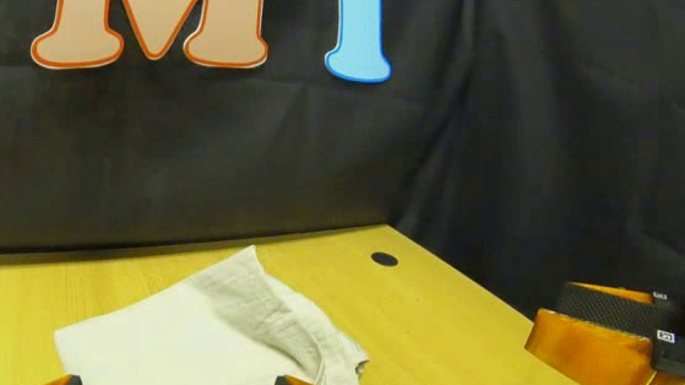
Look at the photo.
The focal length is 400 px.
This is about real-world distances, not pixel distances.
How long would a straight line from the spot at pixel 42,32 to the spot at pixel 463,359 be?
27.8 in
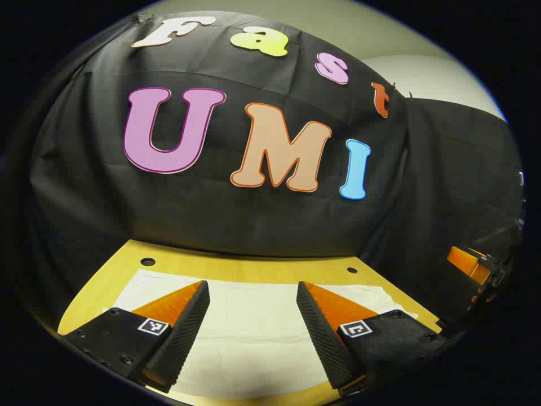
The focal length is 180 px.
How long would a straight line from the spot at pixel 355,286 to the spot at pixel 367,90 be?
36.5 in
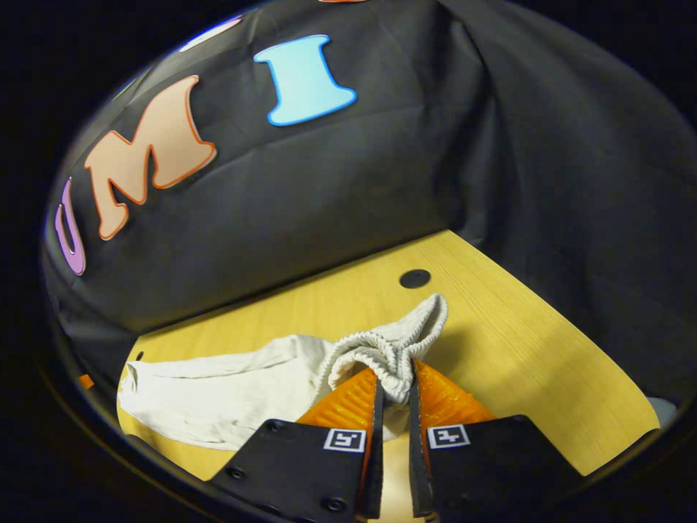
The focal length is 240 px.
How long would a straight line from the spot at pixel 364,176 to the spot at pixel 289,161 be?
5.4 in
